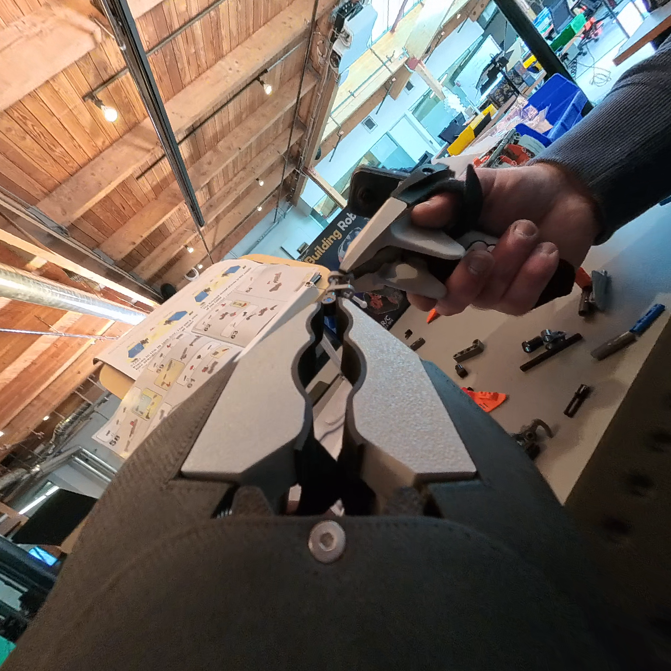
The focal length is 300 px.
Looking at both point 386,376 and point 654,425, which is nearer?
point 386,376

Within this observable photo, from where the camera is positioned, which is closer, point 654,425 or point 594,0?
point 654,425

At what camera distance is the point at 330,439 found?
16.99 inches

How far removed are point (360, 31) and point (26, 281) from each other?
4.60 m

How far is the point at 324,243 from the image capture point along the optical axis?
0.57 metres

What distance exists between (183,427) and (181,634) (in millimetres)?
41

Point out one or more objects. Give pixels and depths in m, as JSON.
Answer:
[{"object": "table", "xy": [627, 287], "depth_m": 0.226}]

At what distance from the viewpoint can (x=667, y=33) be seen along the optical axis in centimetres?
108.5

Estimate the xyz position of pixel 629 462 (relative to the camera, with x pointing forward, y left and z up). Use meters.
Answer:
(0.133, -0.130, -0.056)

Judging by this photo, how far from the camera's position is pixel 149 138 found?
318.1 centimetres

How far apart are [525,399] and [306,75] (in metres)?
6.25

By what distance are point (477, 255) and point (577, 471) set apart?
0.448ft

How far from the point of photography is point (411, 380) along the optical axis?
88mm

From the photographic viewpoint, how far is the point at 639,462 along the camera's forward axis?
0.13 meters

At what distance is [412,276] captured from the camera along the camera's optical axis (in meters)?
0.20

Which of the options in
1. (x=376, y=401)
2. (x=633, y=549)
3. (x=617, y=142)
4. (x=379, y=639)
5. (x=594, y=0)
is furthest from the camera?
(x=594, y=0)

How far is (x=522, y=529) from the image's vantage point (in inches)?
2.15

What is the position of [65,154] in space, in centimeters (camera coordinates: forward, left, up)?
(276.8, 254.5, 171.7)
